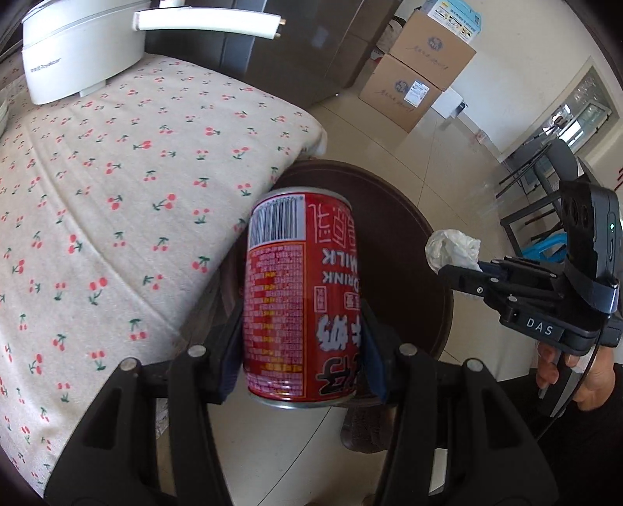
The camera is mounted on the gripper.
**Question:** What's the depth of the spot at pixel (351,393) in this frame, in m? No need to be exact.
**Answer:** 0.08 m, roughly.

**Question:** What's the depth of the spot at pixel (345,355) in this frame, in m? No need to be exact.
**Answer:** 0.08 m, roughly.

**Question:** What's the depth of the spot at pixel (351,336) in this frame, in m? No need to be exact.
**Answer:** 0.08 m, roughly.

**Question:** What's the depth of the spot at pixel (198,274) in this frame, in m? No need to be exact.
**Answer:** 0.13 m, roughly.

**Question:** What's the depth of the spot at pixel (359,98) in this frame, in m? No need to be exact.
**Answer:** 1.02 m, roughly.

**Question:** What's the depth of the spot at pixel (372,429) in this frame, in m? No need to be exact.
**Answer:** 0.32 m, roughly.

